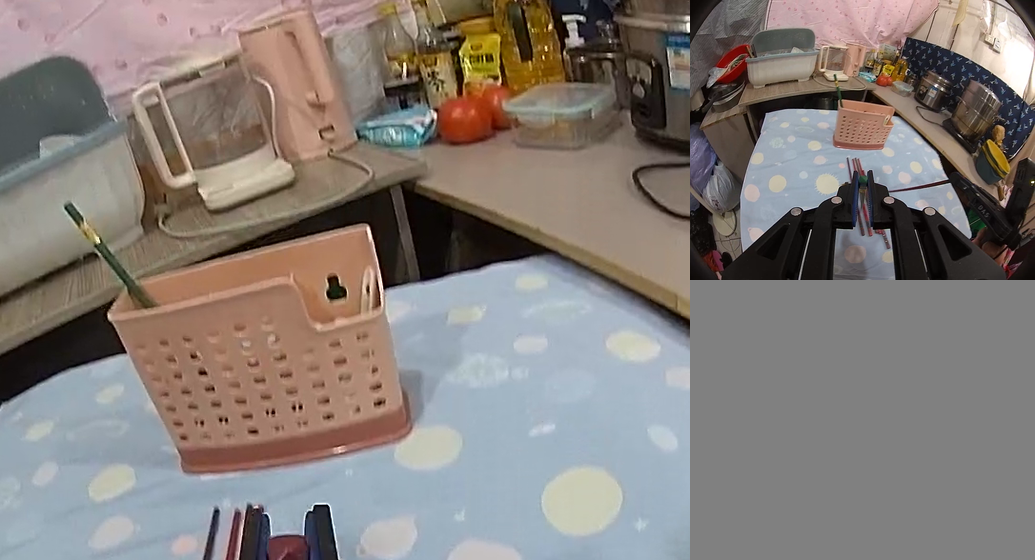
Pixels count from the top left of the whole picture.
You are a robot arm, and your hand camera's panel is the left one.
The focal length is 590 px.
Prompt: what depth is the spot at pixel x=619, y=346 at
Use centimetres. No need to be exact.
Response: About 46 cm from the camera.

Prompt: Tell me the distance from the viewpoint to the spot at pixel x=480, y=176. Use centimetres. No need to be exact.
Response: Roughly 80 cm from the viewpoint.

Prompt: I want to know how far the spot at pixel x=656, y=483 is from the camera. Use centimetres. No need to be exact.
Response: I'd estimate 32 cm.

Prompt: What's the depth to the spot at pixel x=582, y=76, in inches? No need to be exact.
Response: Depth: 40 in.

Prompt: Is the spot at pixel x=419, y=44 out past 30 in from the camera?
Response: yep

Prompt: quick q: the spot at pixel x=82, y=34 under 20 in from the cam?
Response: nope

